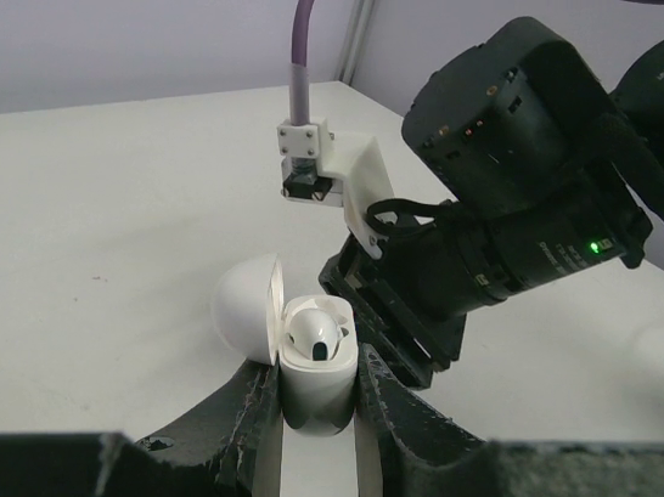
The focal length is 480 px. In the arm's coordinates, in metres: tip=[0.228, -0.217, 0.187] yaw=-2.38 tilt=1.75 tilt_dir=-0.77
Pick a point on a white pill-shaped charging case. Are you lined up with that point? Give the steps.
White pill-shaped charging case: pixel (253, 318)
Where the gripper would land if it went straight down: (320, 354)
Offset right in the picture ≈ -0.023 m
Offset up in the picture ≈ -0.018 m (as if seen from straight overhead; perspective puts the point's pixel above the landing spot)
Picture right, in the arm's axes = (cos(yaw), sin(yaw)) = (cos(-2.38), sin(-2.38)) = (-0.724, -0.690)
Picture up, in the arm's axes = (-sin(yaw), cos(yaw)) = (0.690, -0.724)
Move = offset right * picture right + offset up * picture up = -0.023 * (-0.724, -0.690) + (-0.018) * (0.690, -0.724) = (0.004, 0.029) m
Target = tip + move = (0.228, -0.217) + (0.004, 0.029) = (0.232, -0.188) m
Length of the move = sqrt(0.004^2 + 0.029^2) = 0.029 m
Lined up (within 0.02 m)? 0.029 >= 0.02, so no
